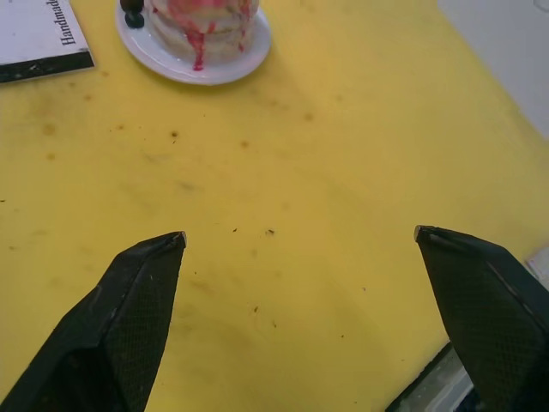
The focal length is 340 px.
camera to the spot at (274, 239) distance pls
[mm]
229 mm
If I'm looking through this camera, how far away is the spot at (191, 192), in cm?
22.8 cm
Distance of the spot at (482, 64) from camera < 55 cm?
Yes
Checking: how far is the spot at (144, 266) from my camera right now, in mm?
75 mm
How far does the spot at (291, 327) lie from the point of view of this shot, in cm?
21.0 cm
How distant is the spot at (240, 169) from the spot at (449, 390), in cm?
18.8 cm
